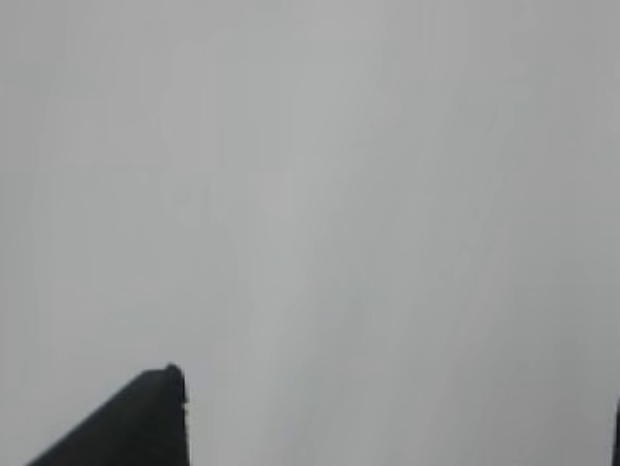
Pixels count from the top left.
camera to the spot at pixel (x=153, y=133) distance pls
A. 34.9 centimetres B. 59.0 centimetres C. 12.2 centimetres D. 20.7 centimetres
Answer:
A. 34.9 centimetres
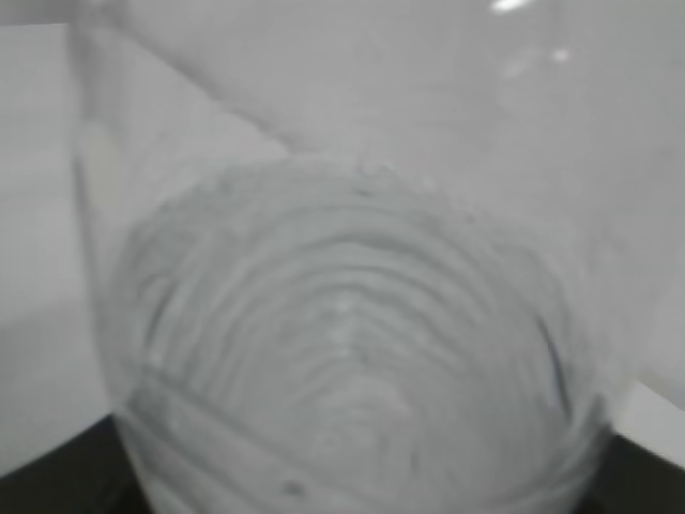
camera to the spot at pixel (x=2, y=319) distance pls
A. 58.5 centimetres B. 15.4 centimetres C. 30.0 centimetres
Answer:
C. 30.0 centimetres
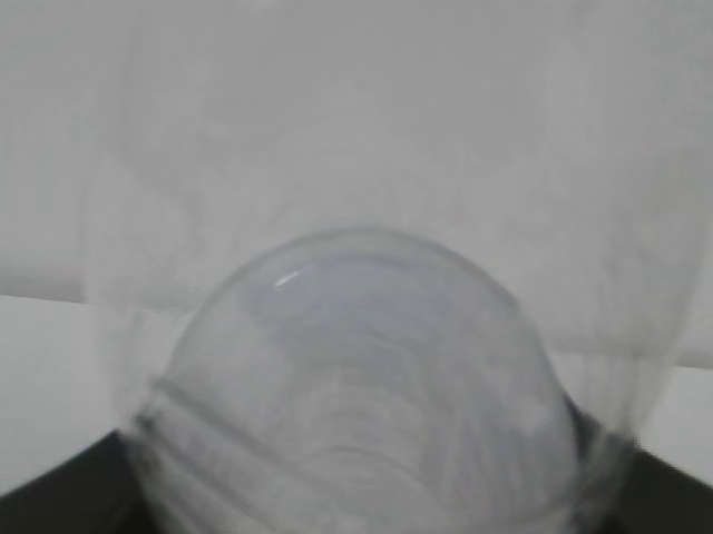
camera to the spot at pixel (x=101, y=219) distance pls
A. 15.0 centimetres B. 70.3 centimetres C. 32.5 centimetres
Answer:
C. 32.5 centimetres
